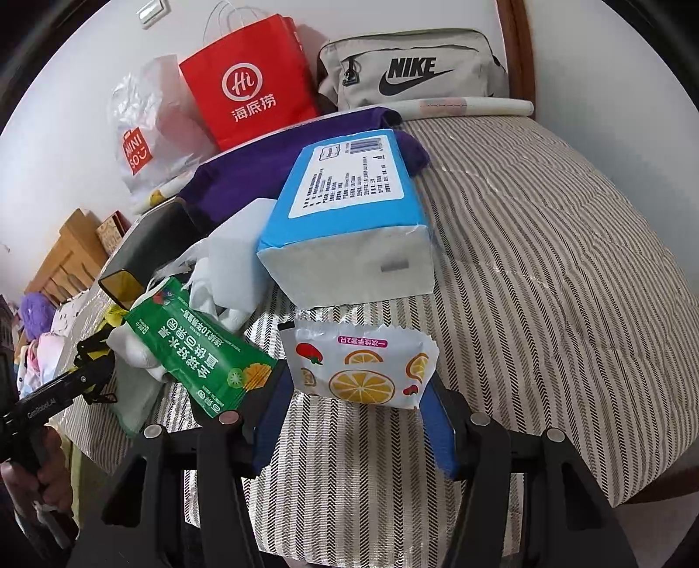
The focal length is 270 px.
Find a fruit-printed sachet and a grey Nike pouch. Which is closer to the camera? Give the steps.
Fruit-printed sachet: at (355, 363), depth ~ 10.0 cm
Grey Nike pouch: at (420, 75), depth ~ 33.9 cm
Comparison: 10.0 < 33.9
Closer to the camera: fruit-printed sachet
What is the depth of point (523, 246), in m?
0.167
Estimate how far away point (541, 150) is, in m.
0.258
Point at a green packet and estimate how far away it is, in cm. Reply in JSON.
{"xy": [212, 361], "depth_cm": 14.6}
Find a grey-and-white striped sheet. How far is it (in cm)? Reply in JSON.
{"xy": [562, 316], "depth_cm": 12.9}
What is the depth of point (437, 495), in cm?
9.4
